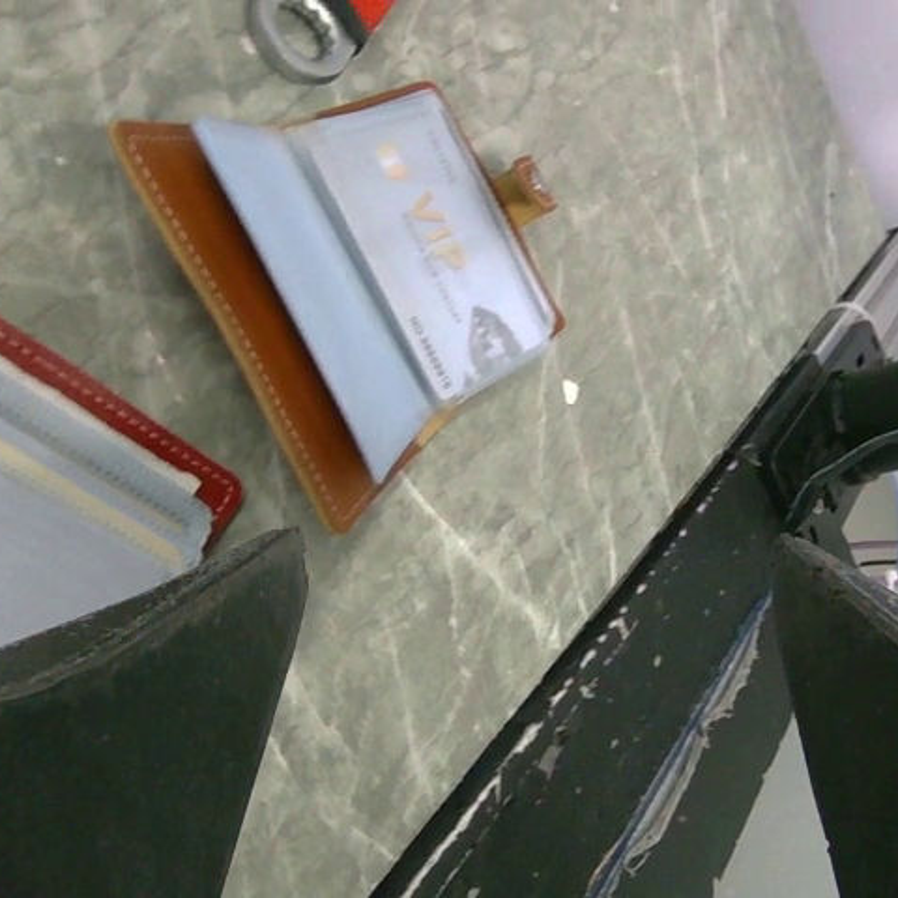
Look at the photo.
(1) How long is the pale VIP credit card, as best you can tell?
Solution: 9.5 cm.
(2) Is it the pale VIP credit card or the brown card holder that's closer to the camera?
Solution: The brown card holder.
